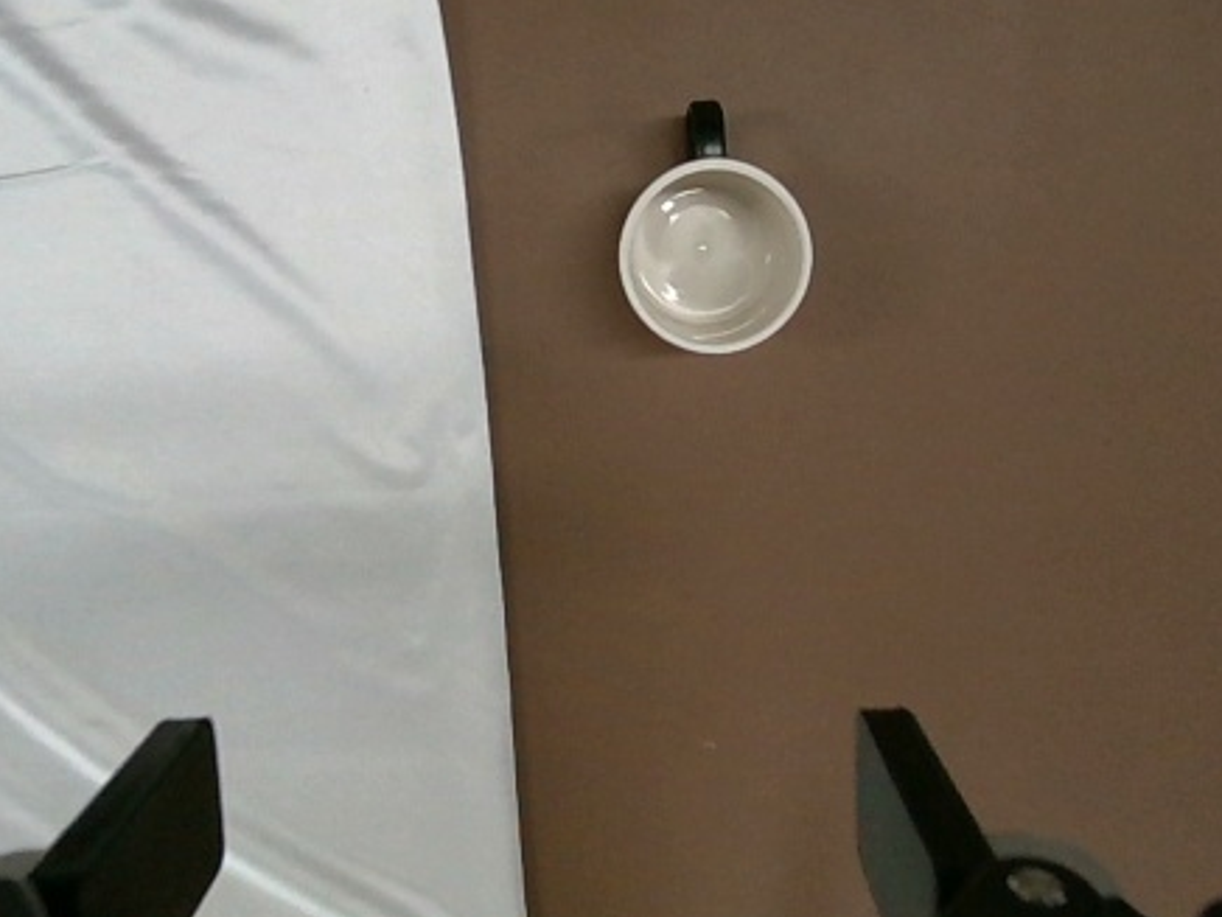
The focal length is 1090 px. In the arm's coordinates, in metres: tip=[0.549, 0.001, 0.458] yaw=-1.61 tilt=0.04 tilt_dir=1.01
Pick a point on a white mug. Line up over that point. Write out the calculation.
White mug: at (713, 256)
Where the gripper would land: (610, 364)
Gap right in the image: about 0.057 m
Gap up in the image: about 0.059 m
Image right, in the arm's axes = (cos(yaw), sin(yaw)) = (cos(-1.61), sin(-1.61)) = (-0.039, -0.999)
Image up, in the arm's axes = (-sin(yaw), cos(yaw)) = (0.999, -0.039)
Move = gap right * image right + gap up * image up = 0.057 * (-0.039, -0.999) + 0.059 * (0.999, -0.039) = (0.057, -0.059) m
Goal = tip + move = (0.549, 0.001) + (0.057, -0.059) = (0.606, -0.058) m
Length of the move = sqrt(0.057^2 + (-0.059)^2) = 0.082 m
Already lined up (within 0.02 m)? 0.082 >= 0.02, so no
